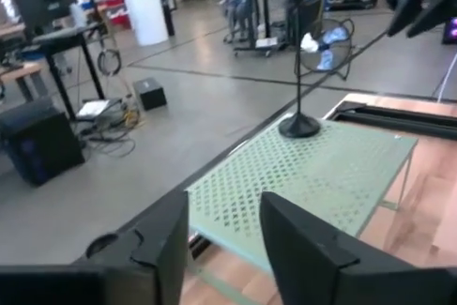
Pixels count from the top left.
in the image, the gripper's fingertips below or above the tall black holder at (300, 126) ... Below.
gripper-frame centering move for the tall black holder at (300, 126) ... 14.1 centimeters right and 6.3 centimeters down.
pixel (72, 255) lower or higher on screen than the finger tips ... Lower.
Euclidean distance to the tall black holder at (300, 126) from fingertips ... 37.4 centimeters.
